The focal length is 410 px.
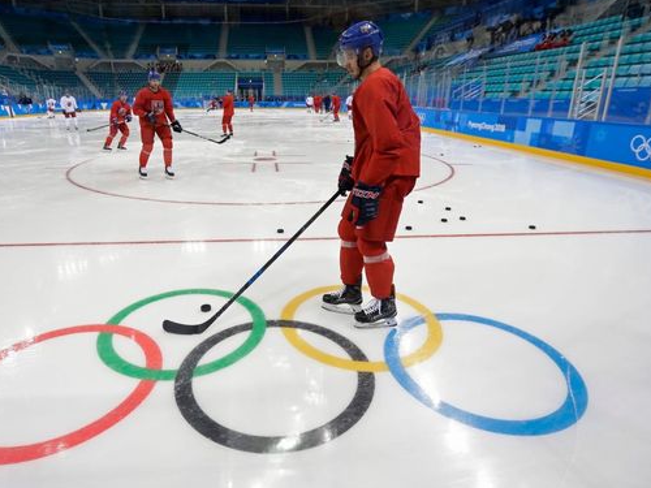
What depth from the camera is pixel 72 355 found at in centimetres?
214

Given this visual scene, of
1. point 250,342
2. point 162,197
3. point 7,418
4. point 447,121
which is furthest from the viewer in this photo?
point 447,121

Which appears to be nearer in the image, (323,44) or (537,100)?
(537,100)

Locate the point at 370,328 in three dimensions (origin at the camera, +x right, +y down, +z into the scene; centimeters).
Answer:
(27, 52, 260)

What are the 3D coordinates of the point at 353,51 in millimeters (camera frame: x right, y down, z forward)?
(157, -1120, 2332)

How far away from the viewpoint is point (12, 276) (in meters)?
3.02

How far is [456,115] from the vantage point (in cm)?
1518

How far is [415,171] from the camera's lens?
238 centimetres

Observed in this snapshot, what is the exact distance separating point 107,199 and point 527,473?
547cm

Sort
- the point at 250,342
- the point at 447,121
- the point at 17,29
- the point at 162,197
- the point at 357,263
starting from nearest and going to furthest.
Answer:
1. the point at 250,342
2. the point at 357,263
3. the point at 162,197
4. the point at 447,121
5. the point at 17,29

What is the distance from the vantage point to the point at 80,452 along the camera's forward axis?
1.57 m

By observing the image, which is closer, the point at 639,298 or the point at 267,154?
the point at 639,298

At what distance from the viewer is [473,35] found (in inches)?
1179

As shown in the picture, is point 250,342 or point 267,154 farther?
point 267,154

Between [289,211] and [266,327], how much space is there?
8.95ft

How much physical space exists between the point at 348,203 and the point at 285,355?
956mm

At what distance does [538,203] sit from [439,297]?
11.9 feet

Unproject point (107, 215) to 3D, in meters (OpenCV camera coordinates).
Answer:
(-2.60, -0.34, 4.63)

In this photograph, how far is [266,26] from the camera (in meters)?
42.8

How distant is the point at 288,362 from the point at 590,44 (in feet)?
66.3

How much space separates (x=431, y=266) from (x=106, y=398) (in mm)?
2658

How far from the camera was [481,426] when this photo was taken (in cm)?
186

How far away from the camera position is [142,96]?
21.6ft
